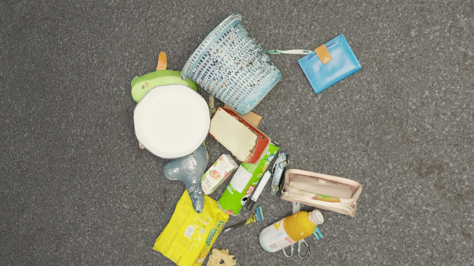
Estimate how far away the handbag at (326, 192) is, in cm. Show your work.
Edge pixels: (284, 181), (357, 199)
Real span across the line of sight ≈ 17.8 cm
Span in pixels = sqrt((357 - 284)^2 + (199 - 181)^2) = 75 px
Focal length ≈ 340 px
Distance = focal length * real span / span in pixels = 340 * 17.8 / 75 = 80.7 cm
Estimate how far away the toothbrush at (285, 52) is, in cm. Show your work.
Edge pixels: (265, 51), (311, 52)
Real span across the line of sight ≈ 12.6 cm
Span in pixels = sqrt((311 - 265)^2 + (52 - 51)^2) = 46 px
Distance = focal length * real span / span in pixels = 340 * 12.6 / 46 = 93.1 cm
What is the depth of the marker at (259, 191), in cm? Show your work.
Edge pixels: (270, 170), (247, 209)
Real span across the line of sight ≈ 12.8 cm
Span in pixels = sqrt((270 - 247)^2 + (209 - 170)^2) = 45 px
Distance = focal length * real span / span in pixels = 340 * 12.8 / 45 = 96.7 cm
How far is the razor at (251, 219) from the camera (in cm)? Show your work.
Edge pixels: (224, 233), (261, 208)
Real span across the line of sight ≈ 12.8 cm
Span in pixels = sqrt((261 - 224)^2 + (233 - 208)^2) = 45 px
Distance = focal length * real span / span in pixels = 340 * 12.8 / 45 = 96.7 cm
